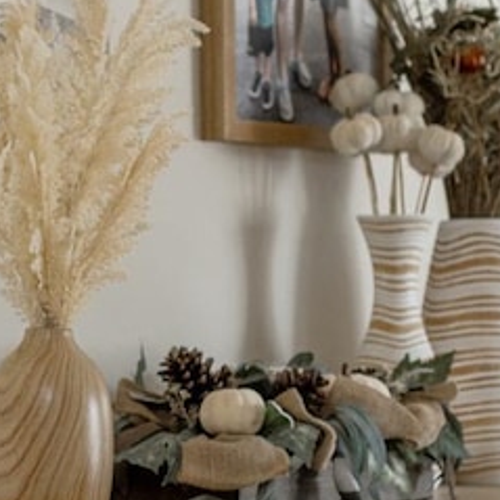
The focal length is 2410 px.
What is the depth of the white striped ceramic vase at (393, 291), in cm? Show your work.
Edges: (393, 215), (393, 367)
Physical span ≈ 20.7 cm
Span in pixels = 367 − 215 = 152 px
Distance = focal length × physical span ÷ span in pixels = 2410 × 20.7 ÷ 152 = 328.2 cm
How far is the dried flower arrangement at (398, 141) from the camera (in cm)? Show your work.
Edges: (396, 84), (396, 217)
Physical span ≈ 18.0 cm
Span in pixels = 217 − 84 = 133 px
Distance = focal length × physical span ÷ span in pixels = 2410 × 18.0 ÷ 133 = 326.2 cm
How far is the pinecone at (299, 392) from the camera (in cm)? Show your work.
Edges: (301, 356), (301, 420)
Physical span ≈ 7.5 cm
Span in pixels = 420 − 356 = 64 px
Distance = focal length × physical span ÷ span in pixels = 2410 × 7.5 ÷ 64 = 282.4 cm
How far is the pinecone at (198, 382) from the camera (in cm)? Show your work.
Edges: (226, 365), (179, 420)
Physical span ≈ 8.4 cm
Span in pixels = √((226 − 179)² + (420 − 365)²) = 72 px
Distance = focal length × physical span ÷ span in pixels = 2410 × 8.4 ÷ 72 = 281.2 cm
